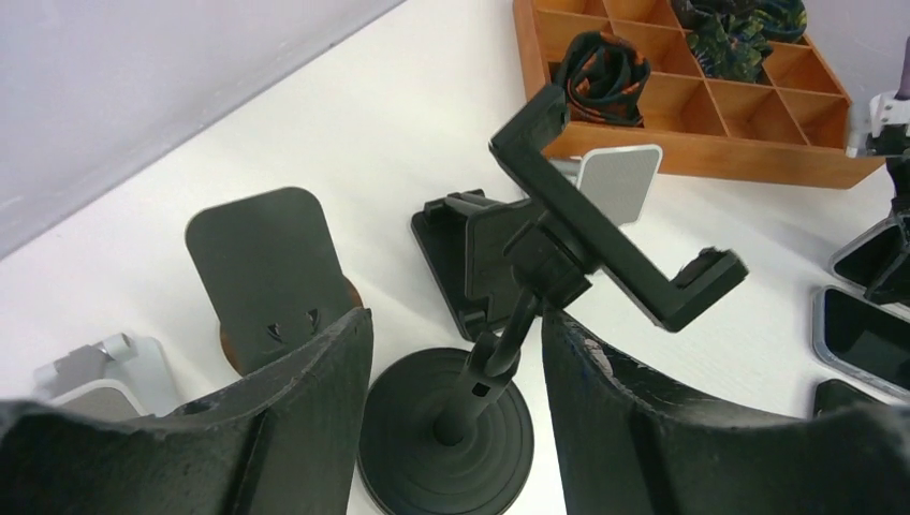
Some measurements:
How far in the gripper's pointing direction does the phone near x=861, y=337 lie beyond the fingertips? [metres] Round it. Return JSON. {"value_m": 0.11}
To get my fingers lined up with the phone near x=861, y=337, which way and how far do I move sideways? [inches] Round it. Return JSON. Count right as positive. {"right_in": 13}
